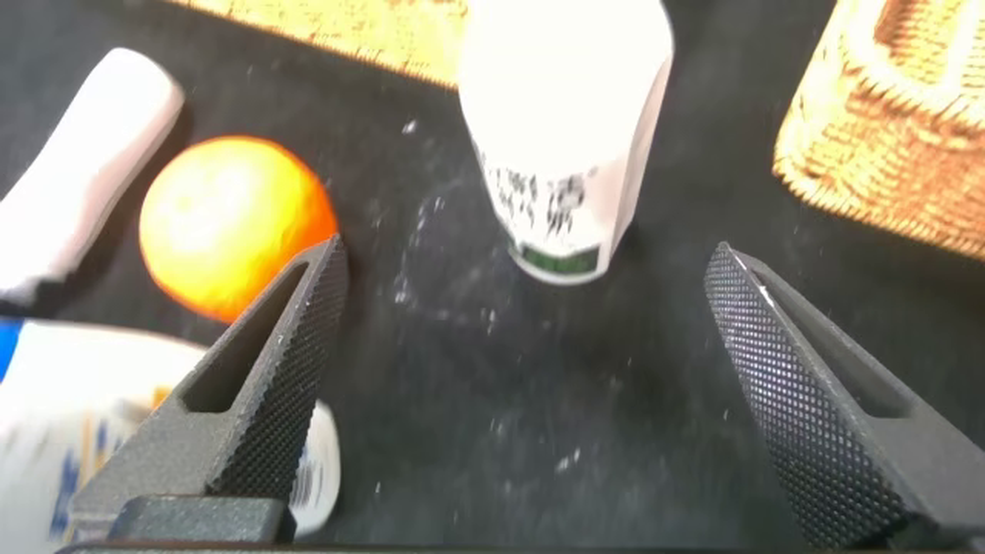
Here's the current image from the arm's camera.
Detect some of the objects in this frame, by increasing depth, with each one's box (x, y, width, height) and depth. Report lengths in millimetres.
1. white bottle: [0, 317, 340, 237]; 104 mm
2. white bottle: [460, 0, 213, 285]; 118 mm
3. woven wicker basket: [774, 0, 211, 259]; 169 mm
4. orange fruit: [139, 137, 198, 186]; 180 mm
5. white plastic handle: [0, 48, 183, 254]; 262 mm

